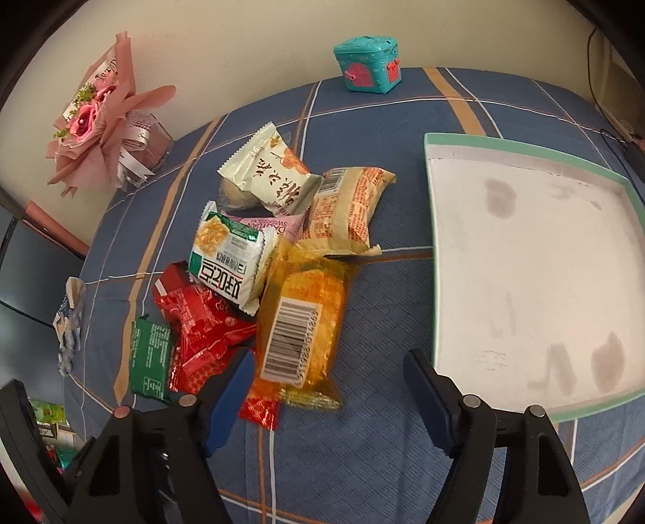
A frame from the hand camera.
Prompt: Determine whether the surface at <138, 345> is positioned at a distance of less than 28cm from the camera. Reply YES or NO.
Response: YES

Prompt: Give the depth of the surface at <307, 175> relative to the camera. No need to be exact.
Response: 21cm

Prompt: Looking at this photo, what's the depth of the surface at <118, 234>? No need to be exact.
Response: 37cm

Prompt: Taking depth into account, what's the distance between the surface at <307, 175> and the surface at <138, 345>? No need to be exact.
Response: 22cm

Prompt: So how far away from us is the surface at <405, 454> in this picture? No need to be exact.
Response: 13cm

Prompt: depth from camera for the surface at <311, 394>
No need to be exact.
Response: 14cm

Prompt: Which would the camera see as farther away: the surface at <476, 162> or the surface at <319, 95>?
Response: the surface at <319, 95>

Prompt: What distance is there between the surface at <319, 95> and the surface at <311, 394>? No need to be exact.
Response: 41cm

